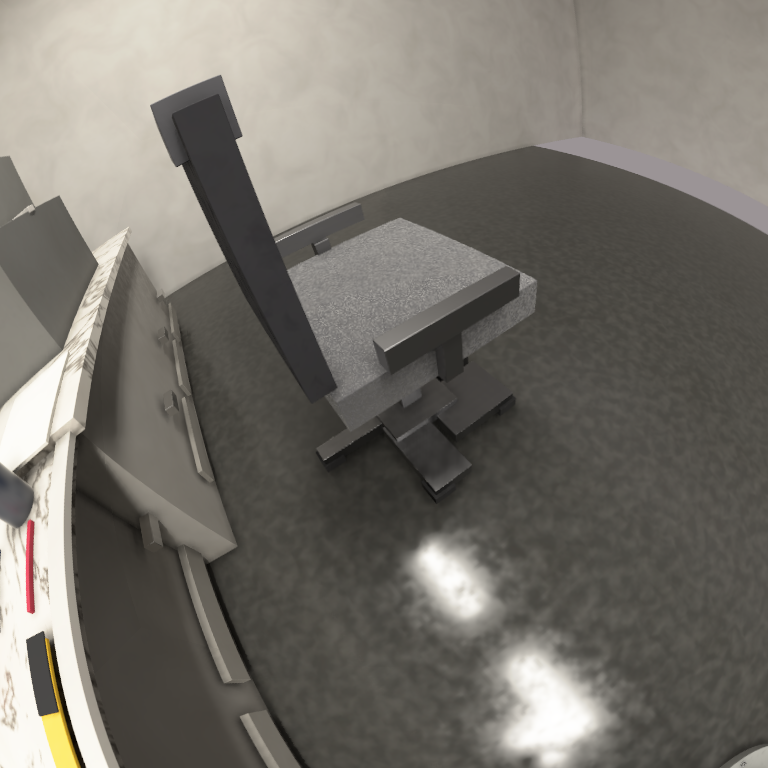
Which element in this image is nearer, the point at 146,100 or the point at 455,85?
the point at 146,100

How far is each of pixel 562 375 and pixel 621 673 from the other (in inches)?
42.69

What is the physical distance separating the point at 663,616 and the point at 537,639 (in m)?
0.398

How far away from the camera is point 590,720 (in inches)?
21.00

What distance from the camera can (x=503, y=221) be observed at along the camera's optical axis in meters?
2.241

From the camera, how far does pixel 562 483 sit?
1.028 metres

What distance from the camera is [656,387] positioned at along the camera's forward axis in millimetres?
1157

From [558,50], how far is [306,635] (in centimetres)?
601.8

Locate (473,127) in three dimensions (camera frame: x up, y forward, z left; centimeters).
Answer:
(279.0, 314.2, -97.4)

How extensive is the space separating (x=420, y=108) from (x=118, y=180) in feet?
8.972

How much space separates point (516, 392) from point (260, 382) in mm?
1130

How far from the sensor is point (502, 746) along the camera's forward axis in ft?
1.814

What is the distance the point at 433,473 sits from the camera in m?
1.082

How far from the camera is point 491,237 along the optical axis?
6.918 feet

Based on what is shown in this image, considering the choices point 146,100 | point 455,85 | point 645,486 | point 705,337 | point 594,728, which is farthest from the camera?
point 455,85

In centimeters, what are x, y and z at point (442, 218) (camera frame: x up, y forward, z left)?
(120.9, 241.7, -42.7)

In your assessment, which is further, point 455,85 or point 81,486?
point 455,85

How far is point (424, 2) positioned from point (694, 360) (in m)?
3.679

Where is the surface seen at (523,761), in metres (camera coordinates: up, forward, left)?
(-0.975, 0.505, -0.360)

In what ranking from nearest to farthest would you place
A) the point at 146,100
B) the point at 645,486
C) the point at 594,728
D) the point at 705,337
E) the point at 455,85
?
the point at 594,728 < the point at 645,486 < the point at 705,337 < the point at 146,100 < the point at 455,85

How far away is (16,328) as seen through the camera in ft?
1.977

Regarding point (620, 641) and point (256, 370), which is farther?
point (256, 370)

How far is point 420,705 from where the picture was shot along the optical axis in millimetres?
683
